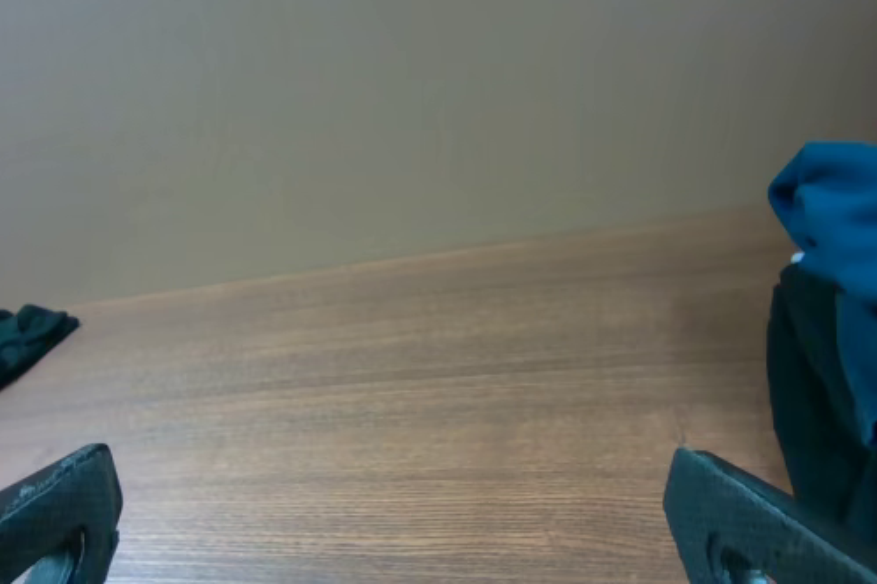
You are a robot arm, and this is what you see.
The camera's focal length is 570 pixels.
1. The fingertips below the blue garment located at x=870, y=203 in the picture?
Yes
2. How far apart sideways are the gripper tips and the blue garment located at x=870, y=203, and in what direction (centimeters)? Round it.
23 centimeters right
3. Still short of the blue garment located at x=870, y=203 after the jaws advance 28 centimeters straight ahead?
No
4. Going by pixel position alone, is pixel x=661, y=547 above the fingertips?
No
